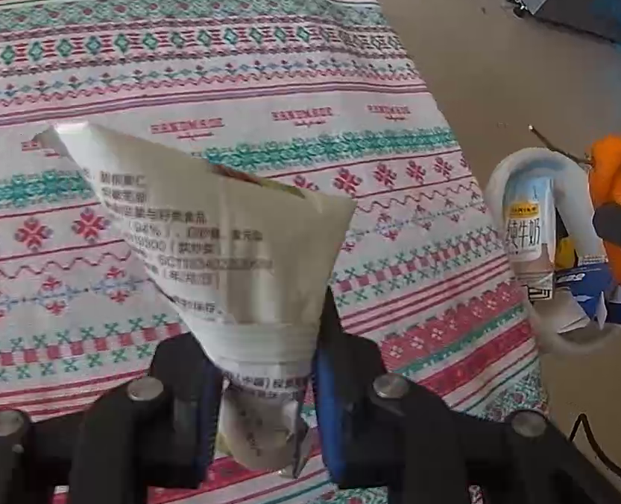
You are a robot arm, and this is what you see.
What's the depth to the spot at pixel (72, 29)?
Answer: The depth is 22.5 cm.
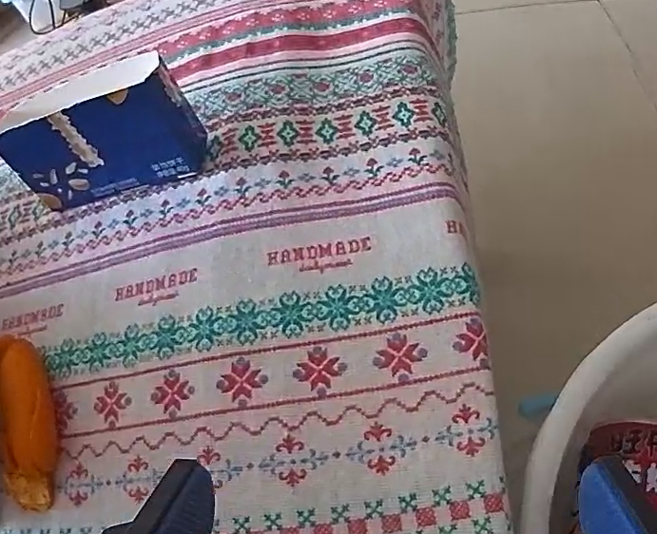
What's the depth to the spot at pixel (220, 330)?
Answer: The depth is 21.7 cm.
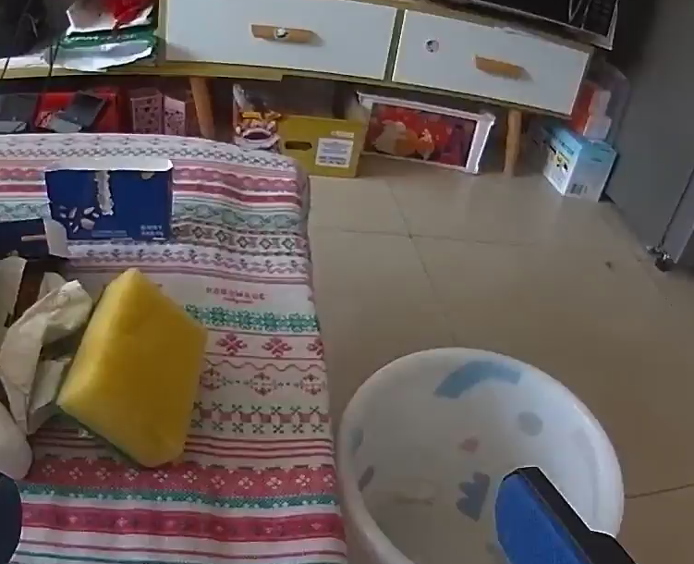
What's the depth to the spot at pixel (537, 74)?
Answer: The depth is 121.9 cm.
